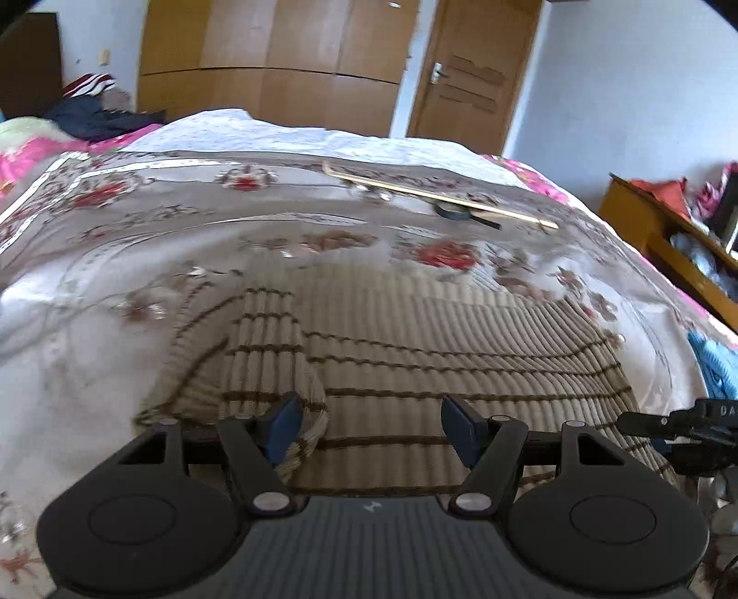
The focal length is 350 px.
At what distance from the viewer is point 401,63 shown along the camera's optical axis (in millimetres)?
1661

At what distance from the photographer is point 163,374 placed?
19.0cm

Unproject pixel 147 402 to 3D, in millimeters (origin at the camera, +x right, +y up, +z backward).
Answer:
(-134, -49, -170)

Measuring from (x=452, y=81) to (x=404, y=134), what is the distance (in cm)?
62.3

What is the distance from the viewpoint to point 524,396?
0.221 m

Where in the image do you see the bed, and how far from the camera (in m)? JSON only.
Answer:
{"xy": [138, 286], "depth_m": 0.249}

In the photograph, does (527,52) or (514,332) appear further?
(527,52)

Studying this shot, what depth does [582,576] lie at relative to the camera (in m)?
0.035

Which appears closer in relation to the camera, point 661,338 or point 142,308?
point 142,308

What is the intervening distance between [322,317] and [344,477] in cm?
12.3

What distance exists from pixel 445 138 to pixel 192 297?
2.794 metres

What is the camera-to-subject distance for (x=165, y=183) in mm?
460

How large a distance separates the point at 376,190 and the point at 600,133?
2141 millimetres

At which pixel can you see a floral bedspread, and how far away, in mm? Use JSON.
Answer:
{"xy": [138, 257], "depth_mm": 271}

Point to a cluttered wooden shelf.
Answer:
(668,240)

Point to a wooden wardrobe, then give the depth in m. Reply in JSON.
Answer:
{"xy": [276, 64], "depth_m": 1.523}

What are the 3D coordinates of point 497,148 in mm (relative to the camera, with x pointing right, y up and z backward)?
(1106, 1510, -2622)

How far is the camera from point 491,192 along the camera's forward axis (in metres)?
0.673

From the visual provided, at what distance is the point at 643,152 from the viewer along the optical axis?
1372 millimetres

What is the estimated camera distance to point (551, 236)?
521 mm

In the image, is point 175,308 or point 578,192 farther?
point 578,192
